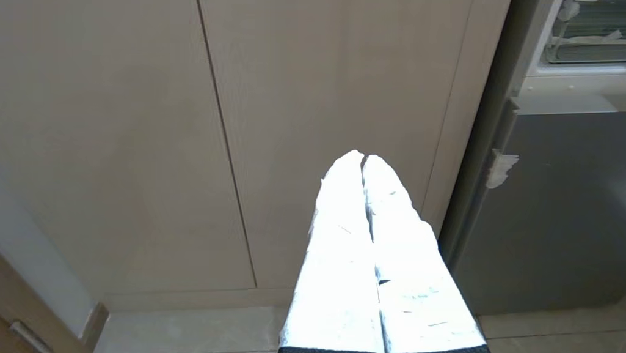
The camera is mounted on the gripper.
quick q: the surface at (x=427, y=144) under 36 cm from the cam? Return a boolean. False
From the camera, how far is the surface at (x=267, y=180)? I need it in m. 0.913 m
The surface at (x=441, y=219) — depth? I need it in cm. 103.0 cm
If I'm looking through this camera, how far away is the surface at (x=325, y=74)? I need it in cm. 74.1 cm
